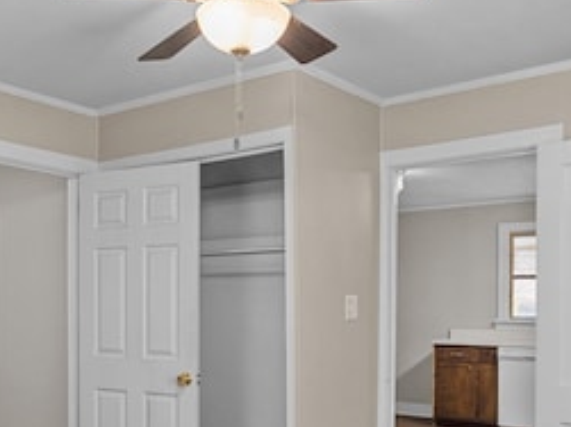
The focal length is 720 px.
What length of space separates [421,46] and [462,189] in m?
4.58

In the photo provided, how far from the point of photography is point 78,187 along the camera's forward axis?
4.20 m

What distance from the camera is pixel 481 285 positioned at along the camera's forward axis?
841 centimetres

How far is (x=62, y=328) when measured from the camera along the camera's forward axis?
439 centimetres

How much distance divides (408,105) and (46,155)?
6.74ft

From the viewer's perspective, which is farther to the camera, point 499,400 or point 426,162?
point 499,400

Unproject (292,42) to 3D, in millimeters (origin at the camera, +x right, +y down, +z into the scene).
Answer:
(6, -558, 2531)

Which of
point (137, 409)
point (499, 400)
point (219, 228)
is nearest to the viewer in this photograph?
point (137, 409)

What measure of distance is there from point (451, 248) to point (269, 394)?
4485mm

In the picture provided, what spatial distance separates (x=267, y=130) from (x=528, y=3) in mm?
1225

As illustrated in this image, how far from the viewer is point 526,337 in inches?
307

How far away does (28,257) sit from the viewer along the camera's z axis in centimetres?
462

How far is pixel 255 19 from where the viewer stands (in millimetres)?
2181

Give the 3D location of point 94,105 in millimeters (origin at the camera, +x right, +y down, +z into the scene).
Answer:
(-1134, -634, 4252)

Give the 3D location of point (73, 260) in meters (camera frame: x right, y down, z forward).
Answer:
(-1.27, 0.28, 4.21)

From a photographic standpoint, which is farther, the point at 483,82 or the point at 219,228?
the point at 219,228

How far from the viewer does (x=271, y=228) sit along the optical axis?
4782 millimetres

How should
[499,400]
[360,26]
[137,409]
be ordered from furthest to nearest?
[499,400] > [137,409] > [360,26]

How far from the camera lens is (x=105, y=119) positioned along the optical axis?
14.3ft

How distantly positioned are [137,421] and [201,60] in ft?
6.43

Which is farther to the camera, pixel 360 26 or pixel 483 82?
pixel 483 82

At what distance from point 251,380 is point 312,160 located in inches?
67.7

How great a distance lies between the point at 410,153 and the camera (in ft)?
14.1
